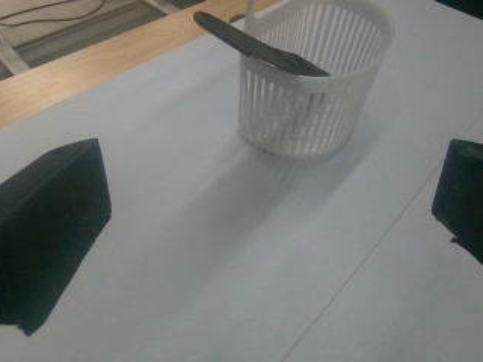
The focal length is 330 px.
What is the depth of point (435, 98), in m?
0.356
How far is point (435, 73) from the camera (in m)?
0.385
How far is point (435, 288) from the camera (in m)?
0.228
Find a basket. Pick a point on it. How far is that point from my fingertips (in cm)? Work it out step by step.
Where the fingertips would meet: at (265, 167), depth ~ 10.8 cm
Basket: at (301, 109), depth ~ 23.3 cm
Ahead = object depth - fingertip depth = 23.3 - 10.8 = 12.5 cm
Right of the fingertips ~ 3.1 cm
Down from the fingertips ~ -4.7 cm
Total distance = sqrt(ahead**2 + right**2 + down**2) = sqrt(12.5**2 + 3.1**2 + (-4.7)**2) = 13.7 cm
